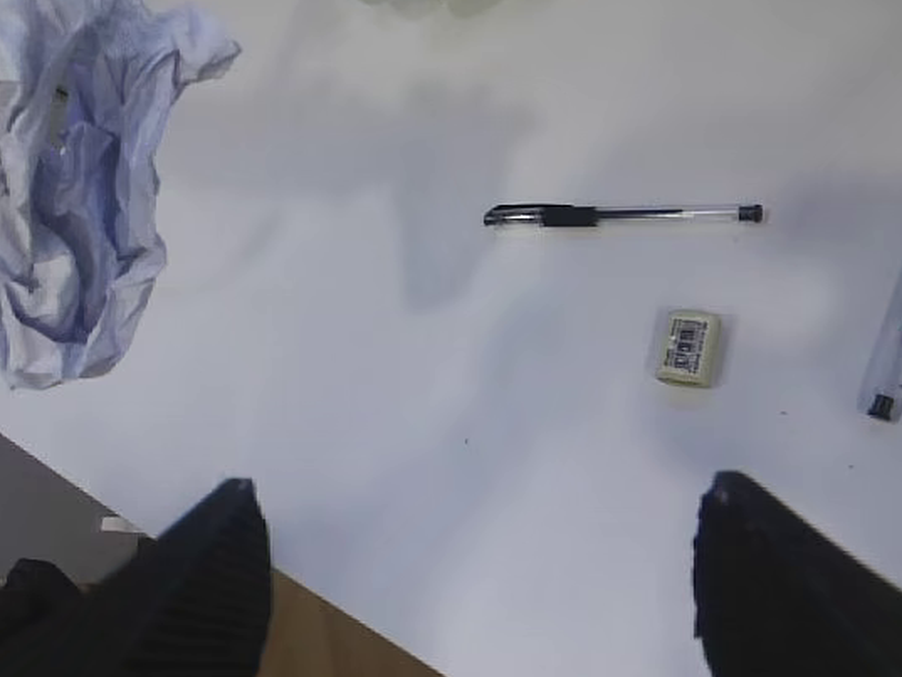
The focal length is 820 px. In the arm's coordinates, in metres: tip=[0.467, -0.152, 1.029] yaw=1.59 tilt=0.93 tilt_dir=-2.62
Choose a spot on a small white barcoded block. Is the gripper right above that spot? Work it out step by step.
Small white barcoded block: pixel (691, 345)
Going straight down, the gripper lands at: (816, 573)
Gap right in the image ~ -0.036 m
Gap up in the image ~ 0.098 m
Image right, in the arm's axes = (cos(yaw), sin(yaw)) = (cos(1.59), sin(1.59)) = (-0.019, 1.000)
Image up, in the arm's axes = (-sin(yaw), cos(yaw)) = (-1.000, -0.019)
Move = gap right * image right + gap up * image up = -0.036 * (-0.019, 1.000) + 0.098 * (-1.000, -0.019) = (-0.097, -0.038) m
Target = tip + move = (0.467, -0.152) + (-0.097, -0.038) = (0.370, -0.190) m
Distance to move = sqrt((-0.097)**2 + (-0.038)**2) = 0.104 m
Lined up (within 0.02 m)? 0.104 >= 0.02, so no
